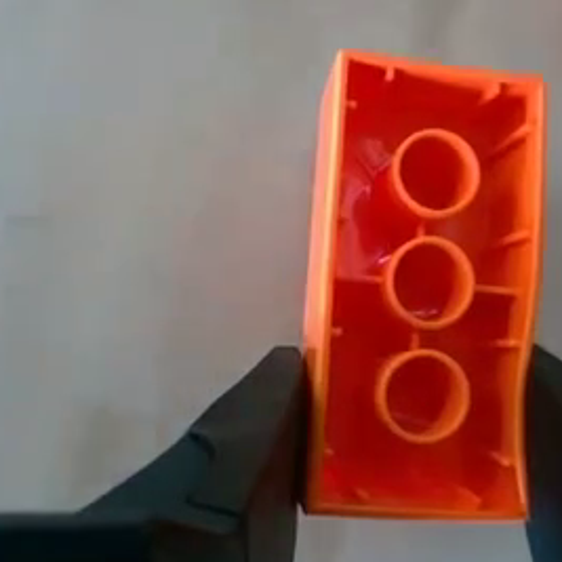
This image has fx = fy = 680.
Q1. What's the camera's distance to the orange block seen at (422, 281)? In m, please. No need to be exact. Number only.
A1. 0.10

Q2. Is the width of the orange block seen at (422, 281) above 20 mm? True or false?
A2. True

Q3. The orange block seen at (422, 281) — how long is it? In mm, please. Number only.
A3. 62

